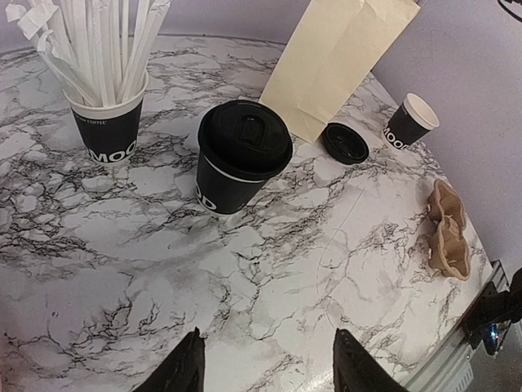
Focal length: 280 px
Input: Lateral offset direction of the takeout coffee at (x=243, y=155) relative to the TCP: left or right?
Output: left
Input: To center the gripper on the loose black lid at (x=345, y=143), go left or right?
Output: right
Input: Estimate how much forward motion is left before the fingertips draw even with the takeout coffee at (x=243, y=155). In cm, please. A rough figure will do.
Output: about 15 centimetres
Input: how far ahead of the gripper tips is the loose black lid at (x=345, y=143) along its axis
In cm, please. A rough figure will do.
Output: about 40 centimetres
